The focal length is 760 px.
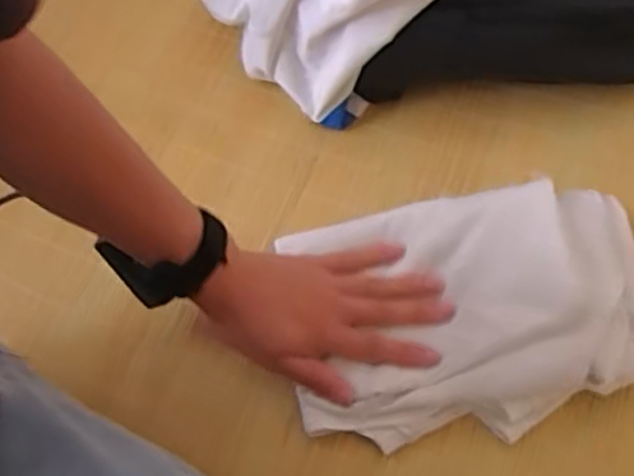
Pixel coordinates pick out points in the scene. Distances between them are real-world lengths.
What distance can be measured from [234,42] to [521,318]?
0.38m

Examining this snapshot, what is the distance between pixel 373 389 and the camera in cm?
55.7

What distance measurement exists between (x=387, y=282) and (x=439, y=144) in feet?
0.51

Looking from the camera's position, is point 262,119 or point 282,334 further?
point 262,119

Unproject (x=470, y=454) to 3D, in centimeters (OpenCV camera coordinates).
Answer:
(11.0, 15.6, 57.1)

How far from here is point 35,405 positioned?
45.7cm

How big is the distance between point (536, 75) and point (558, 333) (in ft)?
0.82

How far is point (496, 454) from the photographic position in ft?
1.86

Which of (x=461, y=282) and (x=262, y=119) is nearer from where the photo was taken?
(x=461, y=282)

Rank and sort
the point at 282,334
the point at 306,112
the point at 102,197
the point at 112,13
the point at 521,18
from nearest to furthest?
the point at 102,197 < the point at 282,334 < the point at 521,18 < the point at 306,112 < the point at 112,13

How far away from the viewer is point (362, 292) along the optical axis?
0.57 m

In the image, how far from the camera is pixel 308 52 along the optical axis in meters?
0.65

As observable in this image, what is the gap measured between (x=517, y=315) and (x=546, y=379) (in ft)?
0.15

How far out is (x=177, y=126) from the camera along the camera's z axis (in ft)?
2.27

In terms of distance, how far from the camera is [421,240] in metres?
0.59

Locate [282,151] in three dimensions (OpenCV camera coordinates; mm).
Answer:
(-31, -78, 674)

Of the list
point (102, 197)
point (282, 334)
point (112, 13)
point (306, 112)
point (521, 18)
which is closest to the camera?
point (102, 197)

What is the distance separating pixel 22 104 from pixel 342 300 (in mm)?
272

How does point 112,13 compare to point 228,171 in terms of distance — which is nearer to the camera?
point 228,171

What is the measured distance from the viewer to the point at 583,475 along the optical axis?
1.816 feet

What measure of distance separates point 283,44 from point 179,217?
0.777ft

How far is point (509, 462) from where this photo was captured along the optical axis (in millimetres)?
565

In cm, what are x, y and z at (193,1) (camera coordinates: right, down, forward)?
(-12.6, -24.0, 75.3)
